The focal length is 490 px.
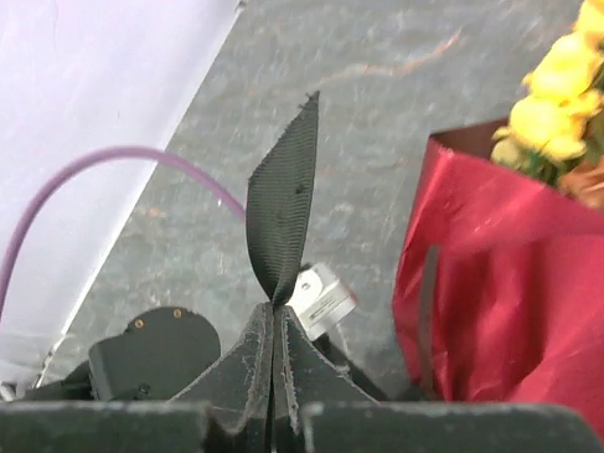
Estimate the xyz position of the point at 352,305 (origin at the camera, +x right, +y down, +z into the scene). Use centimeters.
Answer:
(3.4, 5.3, 32.2)

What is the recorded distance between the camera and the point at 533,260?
1.131 feet

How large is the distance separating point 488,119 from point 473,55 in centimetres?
8.1

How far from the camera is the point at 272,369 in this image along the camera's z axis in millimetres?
95

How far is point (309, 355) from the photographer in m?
0.100

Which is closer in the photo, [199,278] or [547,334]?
[547,334]

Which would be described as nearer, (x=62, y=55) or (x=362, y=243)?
(x=362, y=243)

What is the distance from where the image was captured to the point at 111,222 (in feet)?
2.318

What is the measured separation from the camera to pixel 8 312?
66.7cm

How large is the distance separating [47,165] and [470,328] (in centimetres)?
57.2

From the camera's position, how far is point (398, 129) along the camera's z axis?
517 millimetres

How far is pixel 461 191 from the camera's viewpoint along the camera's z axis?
0.380m

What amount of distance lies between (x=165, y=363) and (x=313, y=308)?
10.1 centimetres

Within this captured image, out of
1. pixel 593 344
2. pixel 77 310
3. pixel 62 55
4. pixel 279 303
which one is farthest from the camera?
pixel 77 310

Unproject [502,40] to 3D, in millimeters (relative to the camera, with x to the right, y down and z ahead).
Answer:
(199, -184, 495)

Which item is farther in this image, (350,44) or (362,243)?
(350,44)

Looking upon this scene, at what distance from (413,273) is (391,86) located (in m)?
0.236

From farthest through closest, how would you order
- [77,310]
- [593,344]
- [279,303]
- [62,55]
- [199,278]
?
[77,310]
[62,55]
[199,278]
[593,344]
[279,303]

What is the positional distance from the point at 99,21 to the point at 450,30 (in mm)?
447

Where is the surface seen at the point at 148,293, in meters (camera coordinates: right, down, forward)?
(-0.198, 0.086, 0.611)

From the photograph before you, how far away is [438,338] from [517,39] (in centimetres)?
30.9

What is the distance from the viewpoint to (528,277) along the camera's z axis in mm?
345

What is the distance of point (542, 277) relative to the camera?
0.336 m
